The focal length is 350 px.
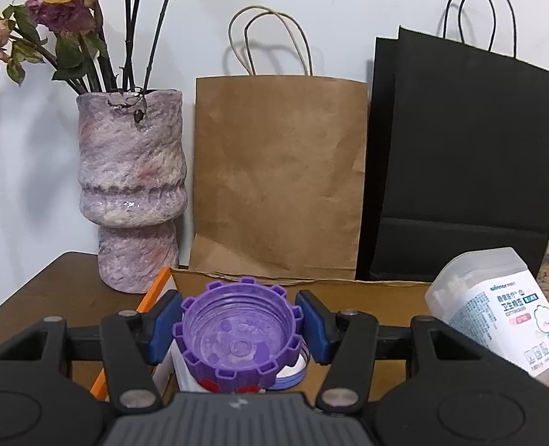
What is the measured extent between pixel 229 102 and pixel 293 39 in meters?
0.12

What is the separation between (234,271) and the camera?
0.41 metres

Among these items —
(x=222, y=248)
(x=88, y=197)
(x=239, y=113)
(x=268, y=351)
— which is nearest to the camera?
(x=268, y=351)

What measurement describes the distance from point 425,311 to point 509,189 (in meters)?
0.17

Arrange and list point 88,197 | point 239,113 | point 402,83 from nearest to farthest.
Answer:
1. point 402,83
2. point 88,197
3. point 239,113

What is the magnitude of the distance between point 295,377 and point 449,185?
24.5 cm

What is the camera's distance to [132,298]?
0.38m

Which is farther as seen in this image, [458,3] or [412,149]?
[458,3]

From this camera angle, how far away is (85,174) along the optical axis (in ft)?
1.08

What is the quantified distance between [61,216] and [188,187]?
0.24 metres

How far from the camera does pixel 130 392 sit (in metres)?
0.06

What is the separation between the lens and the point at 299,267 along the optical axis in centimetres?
39.4

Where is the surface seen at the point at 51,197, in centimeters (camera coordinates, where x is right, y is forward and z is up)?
(-35.6, 47.0, 4.0)

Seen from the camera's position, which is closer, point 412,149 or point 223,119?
point 412,149

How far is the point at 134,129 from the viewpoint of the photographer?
316mm

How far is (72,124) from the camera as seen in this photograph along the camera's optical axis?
43.1cm

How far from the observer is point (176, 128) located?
356mm

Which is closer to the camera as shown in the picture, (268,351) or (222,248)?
(268,351)

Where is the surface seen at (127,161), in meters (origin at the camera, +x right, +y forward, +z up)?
(-0.147, 0.323, 0.062)

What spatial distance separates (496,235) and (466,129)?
5.09 inches

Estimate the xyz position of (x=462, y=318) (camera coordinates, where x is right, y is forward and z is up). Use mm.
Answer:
(90, 142, -45)

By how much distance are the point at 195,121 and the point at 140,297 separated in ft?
0.73

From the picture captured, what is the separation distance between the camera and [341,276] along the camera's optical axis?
1.287ft
